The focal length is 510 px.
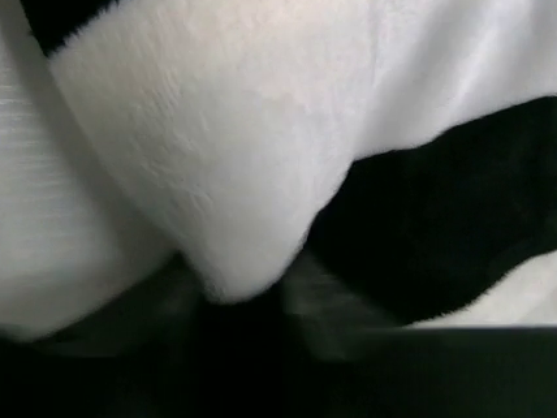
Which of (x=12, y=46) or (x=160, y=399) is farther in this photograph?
(x=12, y=46)

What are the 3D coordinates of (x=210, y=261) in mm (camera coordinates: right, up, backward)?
(-15, -11, -110)

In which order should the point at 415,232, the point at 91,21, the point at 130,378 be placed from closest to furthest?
the point at 130,378 < the point at 91,21 < the point at 415,232

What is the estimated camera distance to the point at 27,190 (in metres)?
0.117

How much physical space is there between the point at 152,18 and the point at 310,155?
4.4 centimetres

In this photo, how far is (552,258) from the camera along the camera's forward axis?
0.185 meters

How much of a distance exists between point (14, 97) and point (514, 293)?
0.165m

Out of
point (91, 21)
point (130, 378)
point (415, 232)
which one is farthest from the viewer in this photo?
point (415, 232)

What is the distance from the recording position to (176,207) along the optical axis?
10.5 cm

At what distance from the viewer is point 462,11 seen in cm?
13.6

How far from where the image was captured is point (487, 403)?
3.2 cm

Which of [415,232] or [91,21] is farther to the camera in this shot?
[415,232]

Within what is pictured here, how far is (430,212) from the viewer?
0.489 ft

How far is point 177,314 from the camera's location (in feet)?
0.306

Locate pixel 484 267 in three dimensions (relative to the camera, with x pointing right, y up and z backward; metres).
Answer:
(0.065, -0.018, -0.163)

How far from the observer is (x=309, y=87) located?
0.111 metres

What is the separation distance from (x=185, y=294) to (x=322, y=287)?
0.027 metres

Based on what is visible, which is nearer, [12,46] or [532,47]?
[12,46]

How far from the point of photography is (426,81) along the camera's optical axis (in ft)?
0.447

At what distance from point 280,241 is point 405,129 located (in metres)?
0.050

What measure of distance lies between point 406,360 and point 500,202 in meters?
0.143

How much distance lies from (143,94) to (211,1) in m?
0.022

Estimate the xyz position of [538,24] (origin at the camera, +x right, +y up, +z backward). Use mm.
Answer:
(79, 57, -154)
